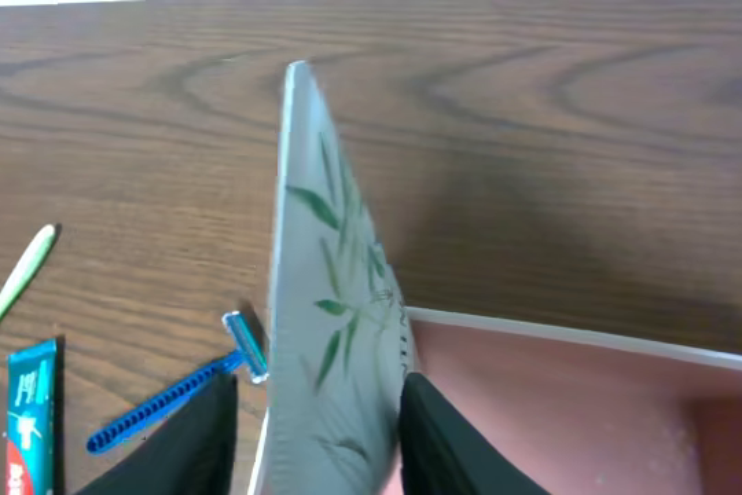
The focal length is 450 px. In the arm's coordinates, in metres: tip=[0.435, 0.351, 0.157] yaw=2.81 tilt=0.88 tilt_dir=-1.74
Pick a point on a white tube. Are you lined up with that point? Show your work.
White tube: at (322, 248)
Spot straight below the gripper: (316, 409)
Offset right in the image ≈ 0.006 m
Offset up in the image ≈ 0.024 m
Image right, in the arm's axes = (cos(yaw), sin(yaw)) = (cos(2.81), sin(2.81)) = (-0.946, 0.326)
Image up, in the arm's axes = (-sin(yaw), cos(yaw)) = (-0.326, -0.946)
Move = offset right × image right + offset up × image up = 0.006 × (-0.946, 0.326) + 0.024 × (-0.326, -0.946) = (-0.014, -0.021) m
New position = tip + move = (0.435, 0.351) + (-0.014, -0.021) = (0.421, 0.330) m
Distance to move = √((-0.014)² + (-0.021)²) = 0.025 m
Lined up (within 0.02 m)? 0.025 ≥ 0.02, so no
